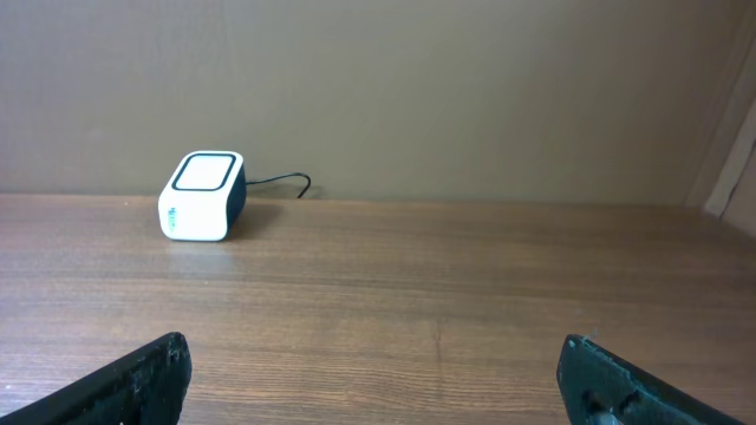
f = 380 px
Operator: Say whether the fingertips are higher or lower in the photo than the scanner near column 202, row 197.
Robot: lower
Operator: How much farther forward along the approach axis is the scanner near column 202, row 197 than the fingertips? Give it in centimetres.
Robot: about 37.4 centimetres
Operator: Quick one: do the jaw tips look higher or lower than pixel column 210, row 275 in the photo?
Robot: lower
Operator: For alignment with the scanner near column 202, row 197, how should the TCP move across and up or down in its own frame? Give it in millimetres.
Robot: 221 millimetres to the left; 114 millimetres down
